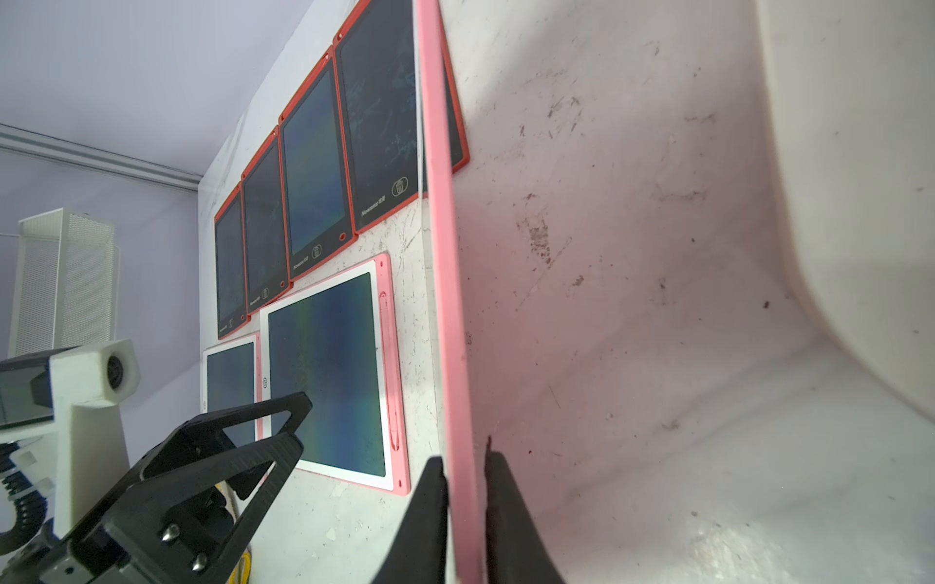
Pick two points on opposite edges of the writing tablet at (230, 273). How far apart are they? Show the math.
Actual size ≈ 22.5 cm
Endpoints: (227, 197), (233, 332)
Apparent size = √((233 − 227)² + (332 − 197)²) = 135 px
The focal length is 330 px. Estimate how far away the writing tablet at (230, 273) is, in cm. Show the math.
Depth = focal length × actual size / apparent size = 330 × 22.5 / 135 = 55.0 cm
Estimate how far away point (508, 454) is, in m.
0.211
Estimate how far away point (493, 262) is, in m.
0.226
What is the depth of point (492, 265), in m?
0.226
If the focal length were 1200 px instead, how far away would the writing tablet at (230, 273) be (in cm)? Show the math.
Depth = focal length × actual size / apparent size = 1200 × 22.5 / 135 = 200.0 cm
